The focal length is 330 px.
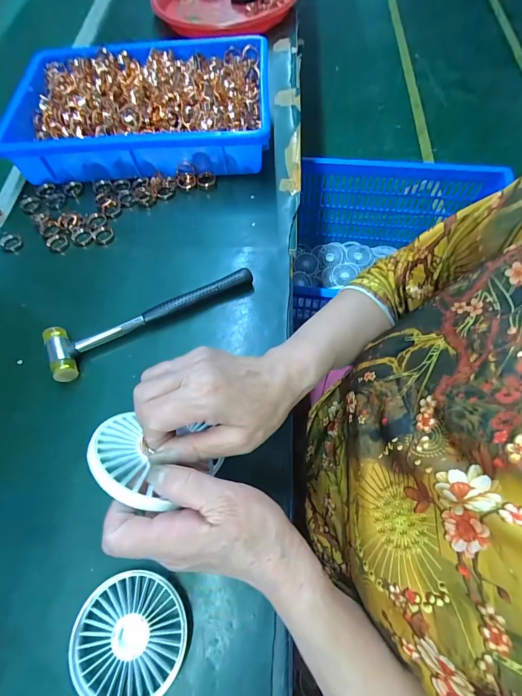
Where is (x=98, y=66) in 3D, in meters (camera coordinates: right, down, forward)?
(-0.230, -0.394, 0.489)

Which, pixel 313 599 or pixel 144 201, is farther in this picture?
pixel 144 201

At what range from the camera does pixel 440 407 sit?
198mm

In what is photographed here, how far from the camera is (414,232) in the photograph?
3.765 feet

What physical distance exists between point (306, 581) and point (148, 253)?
0.397m

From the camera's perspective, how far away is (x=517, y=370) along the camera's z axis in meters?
0.171

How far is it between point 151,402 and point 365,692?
0.752 ft

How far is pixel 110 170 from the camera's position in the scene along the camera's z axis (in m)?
0.467

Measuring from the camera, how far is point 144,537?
0.179 metres

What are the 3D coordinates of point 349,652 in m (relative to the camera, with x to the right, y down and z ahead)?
(0.056, 0.192, 0.193)

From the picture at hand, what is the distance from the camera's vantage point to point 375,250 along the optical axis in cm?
120.0

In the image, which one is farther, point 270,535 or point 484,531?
point 270,535

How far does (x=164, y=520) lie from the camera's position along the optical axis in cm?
18.7

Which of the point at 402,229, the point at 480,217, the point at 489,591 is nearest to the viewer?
the point at 489,591

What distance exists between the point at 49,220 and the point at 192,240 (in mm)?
191

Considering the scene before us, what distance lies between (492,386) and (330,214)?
1069 mm

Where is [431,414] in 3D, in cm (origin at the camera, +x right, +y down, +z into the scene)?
(10.6, 4.3, 20.3)

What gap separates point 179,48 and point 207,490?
630 millimetres

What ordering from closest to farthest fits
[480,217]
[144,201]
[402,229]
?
[480,217], [144,201], [402,229]

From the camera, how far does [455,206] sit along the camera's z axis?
3.479 ft

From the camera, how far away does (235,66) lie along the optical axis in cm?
51.2

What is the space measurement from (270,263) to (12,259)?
0.336 meters

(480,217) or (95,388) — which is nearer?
(480,217)
